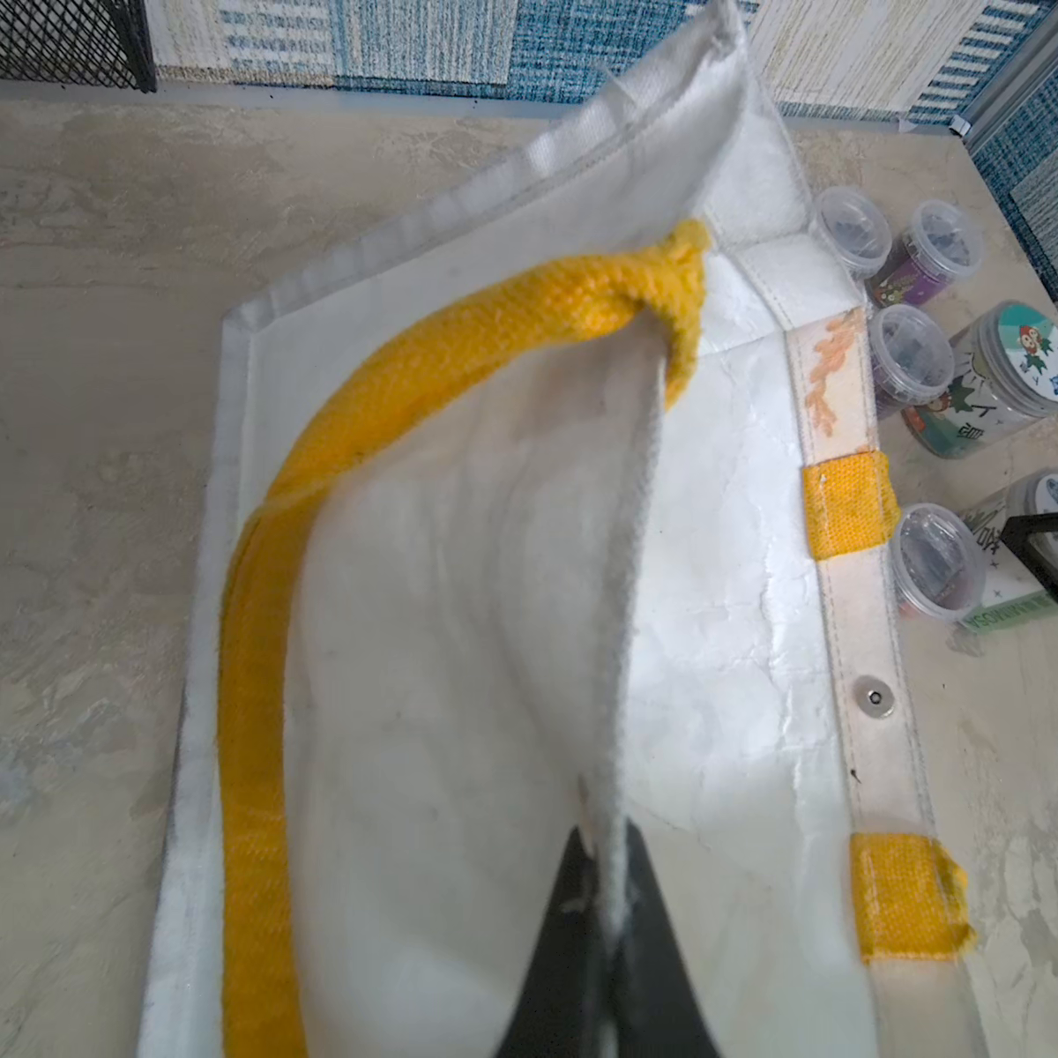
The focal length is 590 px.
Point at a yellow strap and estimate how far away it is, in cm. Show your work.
Location: (849, 490)
Opposite edges: (837, 459), (860, 549)
Apparent span = sqrt((860 - 837)^2 + (549 - 459)^2) = 93 px
Real span: about 3.7 cm
Depth = focal length * real span / apparent span = 590 * 3.7 / 93 = 23.5 cm
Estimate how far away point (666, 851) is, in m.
0.223
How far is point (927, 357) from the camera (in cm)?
41.8
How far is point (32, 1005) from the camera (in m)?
0.225
